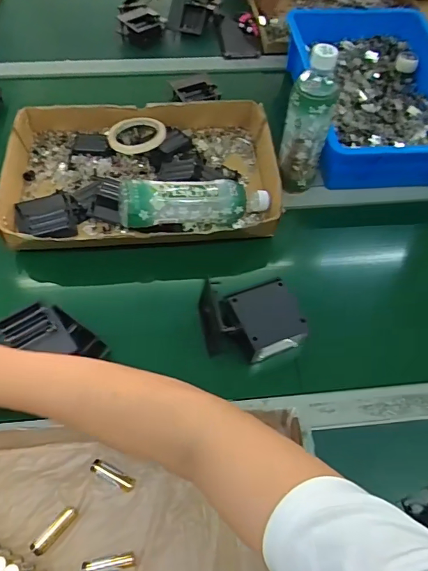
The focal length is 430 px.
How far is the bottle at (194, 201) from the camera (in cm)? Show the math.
Edges: (118, 205), (270, 203)
True size: about 22.2 cm
Size in the image = sqrt((270 - 118)^2 + (205 - 203)^2) = 152 px
Depth = focal length * true size / size in the image = 430 * 22.2 / 152 = 62.8 cm
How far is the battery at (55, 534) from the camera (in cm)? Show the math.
Edges: (76, 509), (33, 553)
True size: about 6.2 cm
Size in the image = sqrt((76 - 33)^2 + (553 - 509)^2) = 62 px
Depth = focal length * true size / size in the image = 430 * 6.2 / 62 = 43.0 cm
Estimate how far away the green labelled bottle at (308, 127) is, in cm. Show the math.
Edges: (326, 43), (291, 193)
True size: about 21.9 cm
Size in the image = sqrt((326 - 291)^2 + (193 - 43)^2) = 154 px
Depth = focal length * true size / size in the image = 430 * 21.9 / 154 = 61.1 cm
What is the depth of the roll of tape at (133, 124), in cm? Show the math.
Edges: (107, 141), (166, 129)
True size: about 10.1 cm
Size in the image = sqrt((166 - 107)^2 + (141 - 129)^2) = 60 px
Depth = focal length * true size / size in the image = 430 * 10.1 / 60 = 72.4 cm
